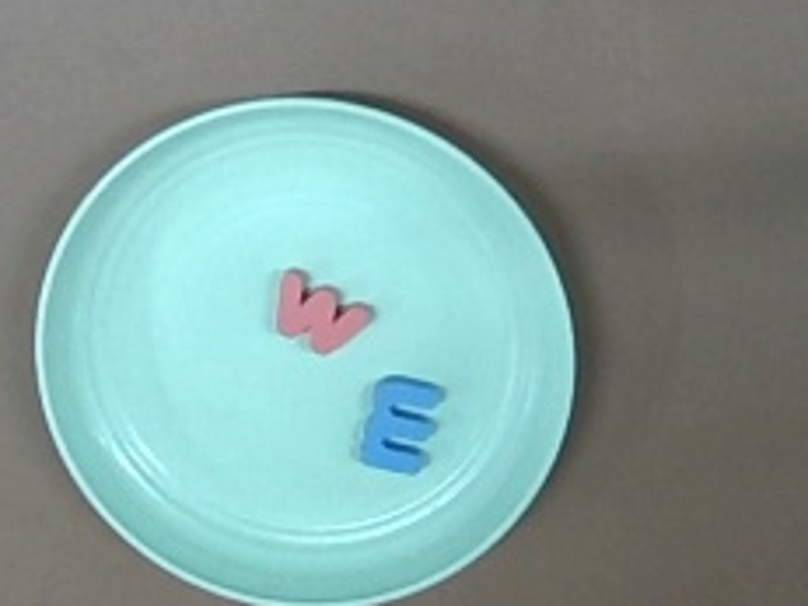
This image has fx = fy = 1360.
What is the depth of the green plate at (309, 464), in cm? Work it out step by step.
True span ≈ 19.9 cm
Edges: (118, 165), (494, 542)
Span in pixels = √((494 - 118)² + (542 - 165)²) = 532 px
Depth = focal length × true span / span in pixels = 1360 × 19.9 / 532 = 50.9 cm
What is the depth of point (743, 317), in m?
0.510
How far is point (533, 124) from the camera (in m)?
0.501
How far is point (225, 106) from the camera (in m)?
0.510
